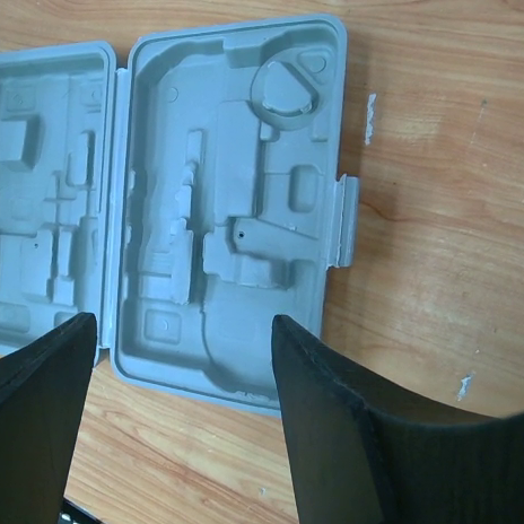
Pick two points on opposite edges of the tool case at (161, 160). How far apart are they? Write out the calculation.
Actual span ~ 20.0 cm
Opposite edges: (154, 387), (165, 33)
Span in the image = sqrt((165 - 154)**2 + (387 - 33)**2) = 354 px
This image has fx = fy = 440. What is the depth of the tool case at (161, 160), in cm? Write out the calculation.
Depth = focal length * actual span / span in the image = 440 * 20.0 / 354 = 24.9 cm
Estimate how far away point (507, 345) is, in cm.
20.7
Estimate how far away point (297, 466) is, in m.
0.113
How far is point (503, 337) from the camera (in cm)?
20.7
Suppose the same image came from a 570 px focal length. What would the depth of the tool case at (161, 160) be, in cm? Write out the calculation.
Depth = focal length * actual span / span in the image = 570 * 20.0 / 354 = 32.2 cm
